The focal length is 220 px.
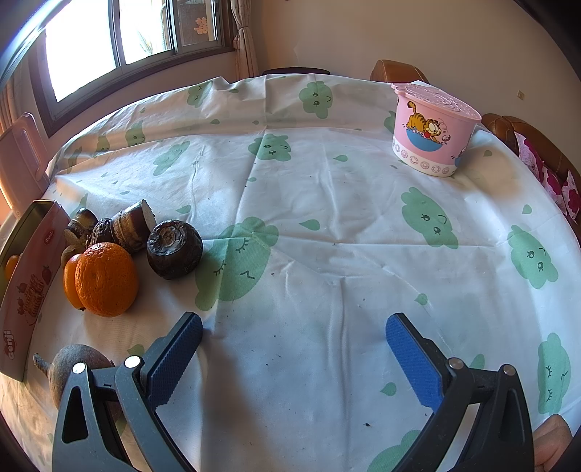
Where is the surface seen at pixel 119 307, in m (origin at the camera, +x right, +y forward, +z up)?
(-0.103, 0.100, -0.034)

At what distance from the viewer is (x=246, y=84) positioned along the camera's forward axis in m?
0.255

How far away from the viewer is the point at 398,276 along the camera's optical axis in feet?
0.416

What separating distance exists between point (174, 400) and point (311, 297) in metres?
0.095

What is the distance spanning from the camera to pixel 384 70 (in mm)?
833

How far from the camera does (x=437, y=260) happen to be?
0.133 metres

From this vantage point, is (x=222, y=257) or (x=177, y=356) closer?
(x=177, y=356)

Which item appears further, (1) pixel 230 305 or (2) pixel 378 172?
(2) pixel 378 172

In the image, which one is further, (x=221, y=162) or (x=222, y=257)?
(x=221, y=162)

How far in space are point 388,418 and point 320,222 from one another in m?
0.129

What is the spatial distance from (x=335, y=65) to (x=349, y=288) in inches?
93.46

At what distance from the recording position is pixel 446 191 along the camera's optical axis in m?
0.181

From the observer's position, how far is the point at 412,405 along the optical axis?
81mm

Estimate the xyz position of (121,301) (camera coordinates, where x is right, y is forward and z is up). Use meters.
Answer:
(-0.100, 0.100, -0.030)

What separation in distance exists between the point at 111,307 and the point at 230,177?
5.54 inches

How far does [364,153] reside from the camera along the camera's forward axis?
21.5cm

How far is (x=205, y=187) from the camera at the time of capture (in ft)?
0.587
